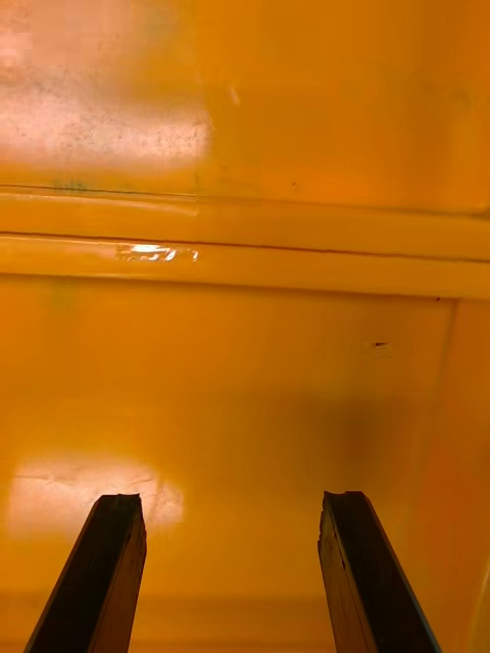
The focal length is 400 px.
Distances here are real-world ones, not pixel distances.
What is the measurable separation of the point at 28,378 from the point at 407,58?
26.8 cm

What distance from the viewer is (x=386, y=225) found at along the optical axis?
0.508ft

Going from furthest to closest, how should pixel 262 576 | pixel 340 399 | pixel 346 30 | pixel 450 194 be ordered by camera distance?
pixel 262 576
pixel 340 399
pixel 450 194
pixel 346 30

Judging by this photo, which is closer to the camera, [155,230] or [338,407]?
[155,230]

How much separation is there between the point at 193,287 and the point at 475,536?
0.211m

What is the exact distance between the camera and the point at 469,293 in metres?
0.162

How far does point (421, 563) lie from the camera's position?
26.2 centimetres

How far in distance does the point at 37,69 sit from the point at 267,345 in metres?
0.185

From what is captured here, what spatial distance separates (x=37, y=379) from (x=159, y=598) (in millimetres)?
176

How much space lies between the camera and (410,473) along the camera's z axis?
259 millimetres

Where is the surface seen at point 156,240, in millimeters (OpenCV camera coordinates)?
(-30, -29, 154)

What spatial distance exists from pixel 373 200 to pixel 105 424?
0.201m

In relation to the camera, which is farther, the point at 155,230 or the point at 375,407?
the point at 375,407

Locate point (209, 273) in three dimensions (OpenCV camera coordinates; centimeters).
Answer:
(-1.0, -1.7, 15.8)

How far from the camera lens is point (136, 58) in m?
0.196

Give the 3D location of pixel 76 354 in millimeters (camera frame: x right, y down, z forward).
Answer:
(-91, 22, 230)

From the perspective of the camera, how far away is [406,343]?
236mm

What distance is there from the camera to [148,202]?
5.98 inches

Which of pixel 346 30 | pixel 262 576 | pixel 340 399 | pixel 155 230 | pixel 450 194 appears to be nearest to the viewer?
pixel 155 230

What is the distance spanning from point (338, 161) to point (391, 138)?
3.0 centimetres

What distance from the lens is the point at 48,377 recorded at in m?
0.233

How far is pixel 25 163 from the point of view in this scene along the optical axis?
0.671ft

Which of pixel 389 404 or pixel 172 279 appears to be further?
pixel 389 404
